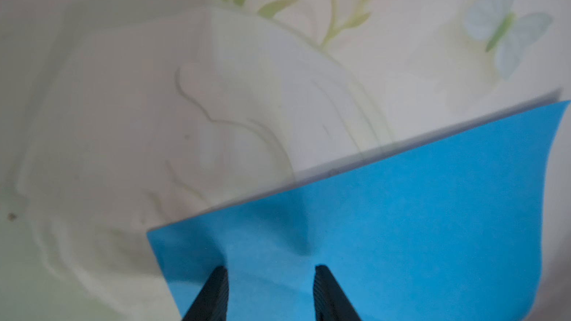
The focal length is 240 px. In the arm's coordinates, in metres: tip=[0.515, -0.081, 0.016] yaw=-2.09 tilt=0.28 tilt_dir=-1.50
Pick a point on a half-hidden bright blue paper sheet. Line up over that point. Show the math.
Half-hidden bright blue paper sheet: pixel (420, 227)
Spot straight below the gripper: (272, 272)
Error right in the picture ≈ 0.074 m
Error up in the picture ≈ 0.004 m
Picture right, in the arm's axes = (cos(yaw), sin(yaw)) = (cos(-2.09), sin(-2.09)) = (-0.496, -0.868)
Picture up, in the arm's axes = (-sin(yaw), cos(yaw)) = (0.868, -0.496)
Move = error right * picture right + error up * picture up = 0.074 * (-0.496, -0.868) + 0.004 * (0.868, -0.496) = (-0.033, -0.066) m
New position = tip + move = (0.515, -0.081) + (-0.033, -0.066) = (0.482, -0.147) m
Distance to move = sqrt((-0.033)^2 + (-0.066)^2) = 0.074 m
Lined up before moving (within 0.02 m)? 0.074 >= 0.02, so no
